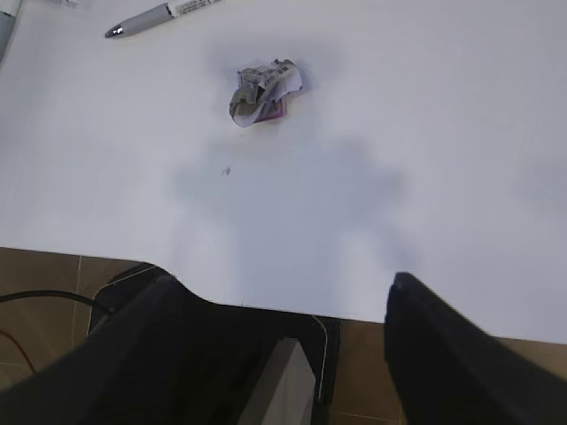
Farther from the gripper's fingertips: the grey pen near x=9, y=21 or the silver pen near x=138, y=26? grey pen
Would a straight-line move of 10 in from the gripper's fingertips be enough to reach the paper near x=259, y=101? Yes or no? Yes
